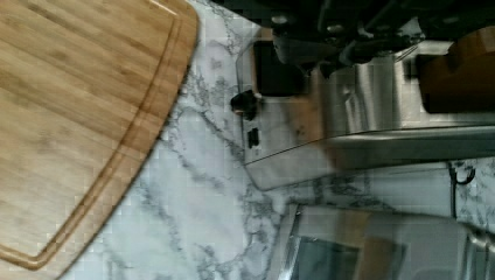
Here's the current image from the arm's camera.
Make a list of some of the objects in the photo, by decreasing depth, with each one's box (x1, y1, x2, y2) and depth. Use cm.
- wooden cutting board: [0, 0, 197, 280]; 32.5 cm
- stainless steel toaster: [237, 37, 495, 189]; 22.3 cm

